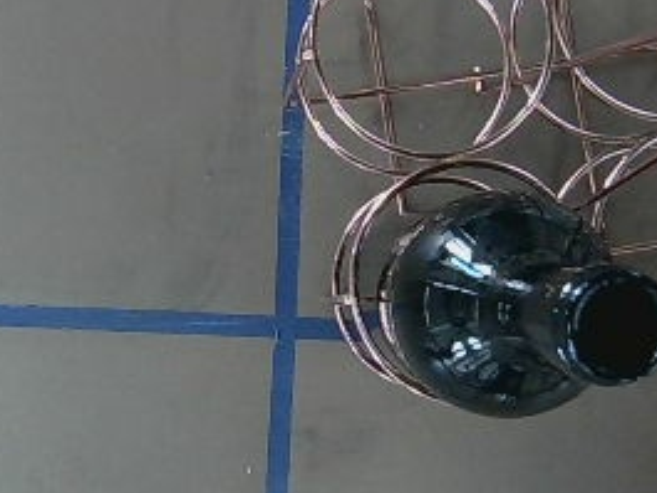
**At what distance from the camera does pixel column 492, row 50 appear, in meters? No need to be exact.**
0.52 meters.

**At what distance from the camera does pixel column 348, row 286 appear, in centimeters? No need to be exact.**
50 centimeters.

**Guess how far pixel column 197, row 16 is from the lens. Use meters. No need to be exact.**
0.51 meters.

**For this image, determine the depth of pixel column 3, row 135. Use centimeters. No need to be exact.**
50 centimeters.

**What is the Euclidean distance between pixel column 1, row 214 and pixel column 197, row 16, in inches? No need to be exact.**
5 inches.

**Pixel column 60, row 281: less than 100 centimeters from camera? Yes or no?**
Yes.

